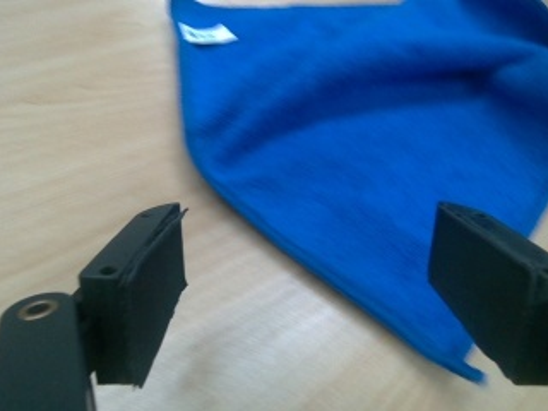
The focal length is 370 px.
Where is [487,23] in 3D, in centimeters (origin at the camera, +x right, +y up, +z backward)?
(15.9, 13.6, -27.7)

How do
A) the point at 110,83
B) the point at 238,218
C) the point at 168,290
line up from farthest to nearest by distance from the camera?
1. the point at 110,83
2. the point at 238,218
3. the point at 168,290

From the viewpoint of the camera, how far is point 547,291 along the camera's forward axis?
0.07m

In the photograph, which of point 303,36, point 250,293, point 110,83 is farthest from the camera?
point 303,36

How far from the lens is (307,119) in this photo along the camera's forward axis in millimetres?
202

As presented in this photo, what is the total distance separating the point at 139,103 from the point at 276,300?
0.14 m

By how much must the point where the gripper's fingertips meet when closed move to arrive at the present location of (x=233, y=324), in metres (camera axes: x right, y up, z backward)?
(-0.024, -0.039, -0.028)

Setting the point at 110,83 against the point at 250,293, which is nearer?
the point at 250,293

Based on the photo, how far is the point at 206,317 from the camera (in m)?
0.14

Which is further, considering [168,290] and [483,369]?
[483,369]

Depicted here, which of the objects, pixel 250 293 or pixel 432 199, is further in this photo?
pixel 432 199

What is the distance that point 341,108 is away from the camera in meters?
0.21

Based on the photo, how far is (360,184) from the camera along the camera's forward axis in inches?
7.27

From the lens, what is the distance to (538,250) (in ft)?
0.25

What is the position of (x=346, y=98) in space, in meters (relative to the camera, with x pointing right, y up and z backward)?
(0.041, 0.060, -0.208)

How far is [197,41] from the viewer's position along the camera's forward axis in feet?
0.79

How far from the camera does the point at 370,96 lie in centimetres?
21.4

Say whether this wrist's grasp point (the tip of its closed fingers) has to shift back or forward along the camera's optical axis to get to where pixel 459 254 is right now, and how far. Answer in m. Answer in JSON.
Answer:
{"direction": "back", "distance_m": 0.022}

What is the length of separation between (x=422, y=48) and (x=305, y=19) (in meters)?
0.10

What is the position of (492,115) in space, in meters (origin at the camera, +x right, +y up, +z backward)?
(0.129, 0.053, -0.221)

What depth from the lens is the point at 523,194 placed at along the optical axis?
191 mm

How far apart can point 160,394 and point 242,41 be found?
8.44 inches

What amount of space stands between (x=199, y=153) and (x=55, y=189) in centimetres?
6.8

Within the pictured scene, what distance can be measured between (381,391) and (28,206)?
0.17 meters

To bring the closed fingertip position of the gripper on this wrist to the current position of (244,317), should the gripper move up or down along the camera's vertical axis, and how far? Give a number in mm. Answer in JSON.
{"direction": "down", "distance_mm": 37}

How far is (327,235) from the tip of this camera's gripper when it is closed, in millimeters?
56

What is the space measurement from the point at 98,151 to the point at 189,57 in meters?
0.09
